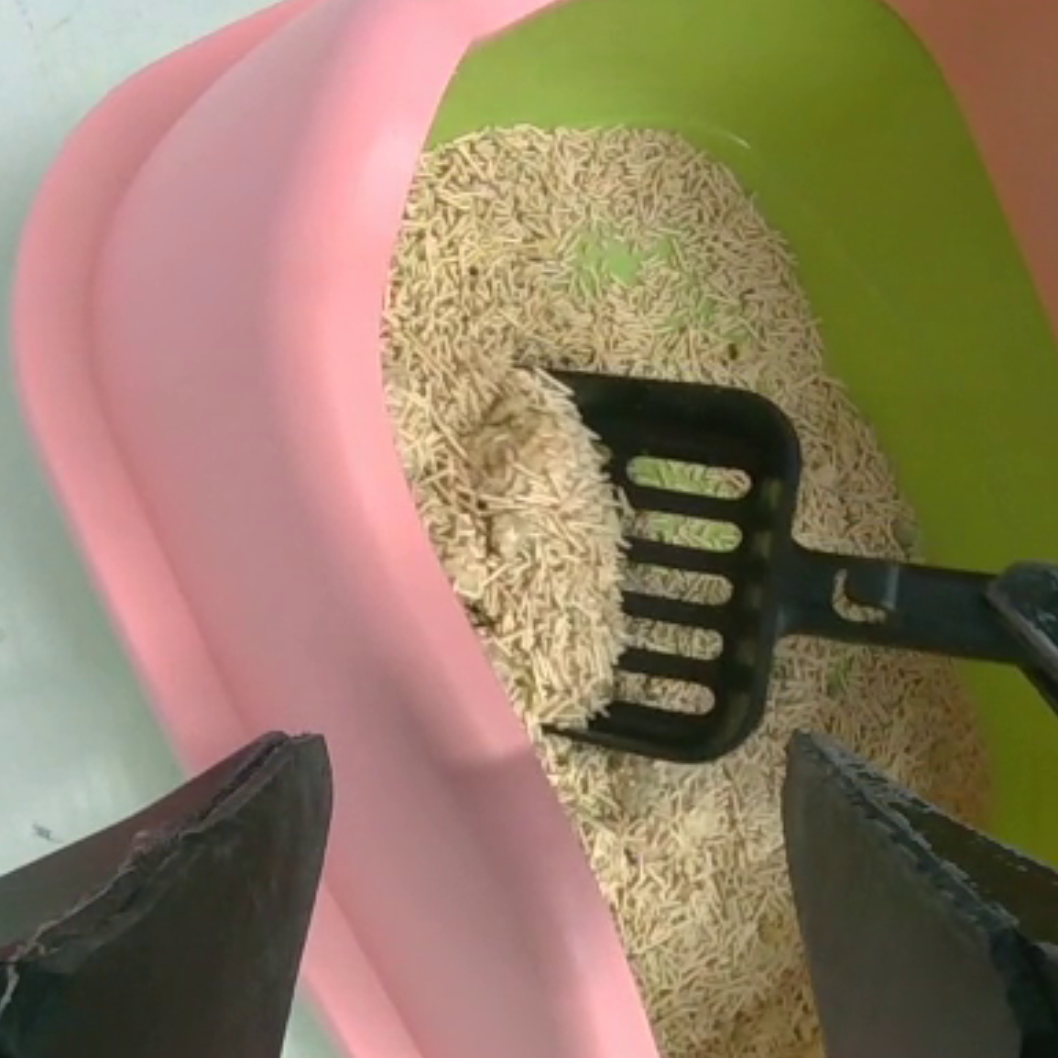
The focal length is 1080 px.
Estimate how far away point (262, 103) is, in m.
0.151
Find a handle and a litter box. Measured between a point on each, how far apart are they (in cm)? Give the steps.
Handle: at (836, 597), depth ≈ 28.2 cm
Litter box: at (952, 130), depth ≈ 30.0 cm
Gap across the image ≈ 13.7 cm
Depth gap = 30.0 - 28.2 = 1.8 cm
Distance = √(gap across the image² + depth gap²) = √(13.7² + 1.8²) = 13.8 cm
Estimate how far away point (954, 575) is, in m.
0.272
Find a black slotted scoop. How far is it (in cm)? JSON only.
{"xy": [652, 421], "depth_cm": 30.1}
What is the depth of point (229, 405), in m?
0.157
